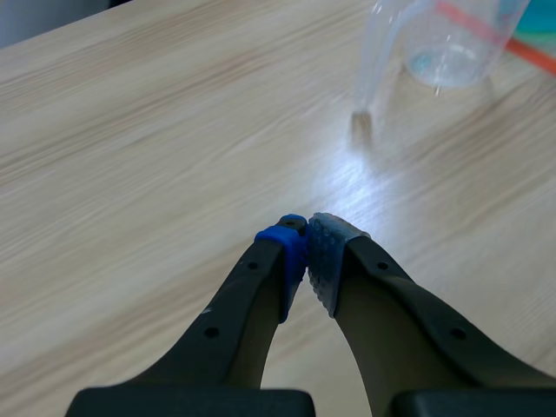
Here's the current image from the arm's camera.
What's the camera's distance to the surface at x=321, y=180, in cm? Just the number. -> 25.6
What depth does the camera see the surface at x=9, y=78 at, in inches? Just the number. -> 14.7
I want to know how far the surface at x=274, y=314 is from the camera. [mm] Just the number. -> 103
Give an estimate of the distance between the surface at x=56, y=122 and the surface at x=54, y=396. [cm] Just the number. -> 24.9
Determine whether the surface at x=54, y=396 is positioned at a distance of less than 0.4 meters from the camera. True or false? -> True
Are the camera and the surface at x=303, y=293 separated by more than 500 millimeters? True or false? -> False
